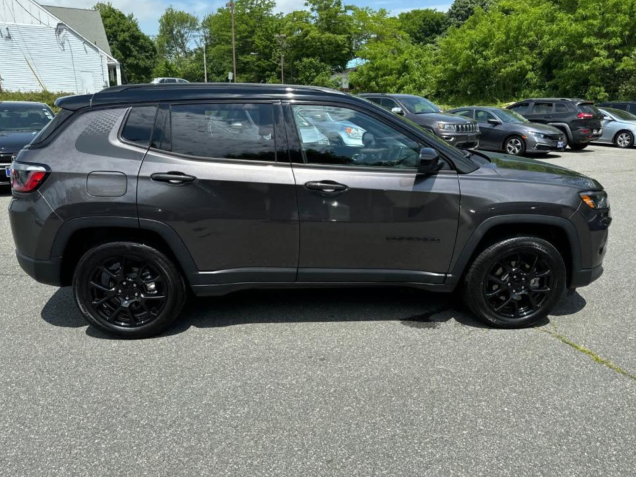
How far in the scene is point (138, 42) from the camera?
70.0 meters

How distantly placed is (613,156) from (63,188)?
1620 cm

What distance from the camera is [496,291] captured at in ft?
12.6

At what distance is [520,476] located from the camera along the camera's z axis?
2.37m

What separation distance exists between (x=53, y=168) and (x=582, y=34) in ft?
104

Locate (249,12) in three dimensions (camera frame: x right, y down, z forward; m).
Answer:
(-9.58, -31.63, 72.54)

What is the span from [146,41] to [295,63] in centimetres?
2233

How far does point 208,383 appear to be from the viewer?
313cm

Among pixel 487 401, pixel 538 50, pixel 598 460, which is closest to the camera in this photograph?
pixel 598 460

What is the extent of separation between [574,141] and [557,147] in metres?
2.44

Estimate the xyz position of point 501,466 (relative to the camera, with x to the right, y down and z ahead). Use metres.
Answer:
(0.86, 1.07, 2.43)

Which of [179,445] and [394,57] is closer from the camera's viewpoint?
[179,445]

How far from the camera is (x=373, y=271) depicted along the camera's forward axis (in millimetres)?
3743

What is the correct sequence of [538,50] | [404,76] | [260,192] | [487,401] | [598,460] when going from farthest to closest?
[404,76] → [538,50] → [260,192] → [487,401] → [598,460]

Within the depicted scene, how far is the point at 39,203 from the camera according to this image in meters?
3.53

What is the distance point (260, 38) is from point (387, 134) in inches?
2640

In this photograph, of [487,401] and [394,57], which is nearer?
[487,401]

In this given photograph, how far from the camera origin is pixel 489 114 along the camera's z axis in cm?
1592

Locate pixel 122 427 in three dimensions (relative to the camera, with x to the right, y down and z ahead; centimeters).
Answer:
(-103, 99, 270)

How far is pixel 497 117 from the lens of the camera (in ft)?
51.1

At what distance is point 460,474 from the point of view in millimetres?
2375

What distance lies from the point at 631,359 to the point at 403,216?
177 cm

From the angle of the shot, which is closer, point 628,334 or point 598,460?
point 598,460
